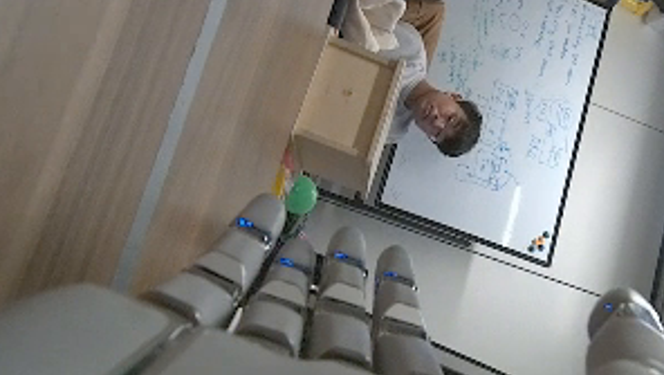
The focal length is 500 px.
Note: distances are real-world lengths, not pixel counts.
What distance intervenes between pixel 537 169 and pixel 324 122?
1680 mm

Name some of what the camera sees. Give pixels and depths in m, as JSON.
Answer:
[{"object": "box", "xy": [339, 102], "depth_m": 0.657}]

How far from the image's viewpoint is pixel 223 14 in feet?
1.038

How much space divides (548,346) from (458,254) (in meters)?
0.610

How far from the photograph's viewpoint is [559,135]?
6.846 feet

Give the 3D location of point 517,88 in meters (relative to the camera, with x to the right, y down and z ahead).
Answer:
(0.829, -0.408, 2.134)

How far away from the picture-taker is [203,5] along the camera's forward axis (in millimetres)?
291

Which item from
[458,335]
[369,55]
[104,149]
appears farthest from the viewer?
[458,335]

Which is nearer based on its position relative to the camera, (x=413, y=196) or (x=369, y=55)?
(x=369, y=55)

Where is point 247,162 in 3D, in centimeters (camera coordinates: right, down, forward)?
(-6.4, -1.7, 44.2)

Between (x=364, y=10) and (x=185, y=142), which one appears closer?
(x=185, y=142)

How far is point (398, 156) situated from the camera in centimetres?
208.3

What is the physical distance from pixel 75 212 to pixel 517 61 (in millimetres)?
2208

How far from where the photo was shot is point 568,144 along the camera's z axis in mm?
2080

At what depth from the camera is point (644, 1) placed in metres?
2.292

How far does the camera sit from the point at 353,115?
0.651m

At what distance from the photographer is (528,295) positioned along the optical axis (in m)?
2.241

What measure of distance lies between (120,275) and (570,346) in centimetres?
238.7
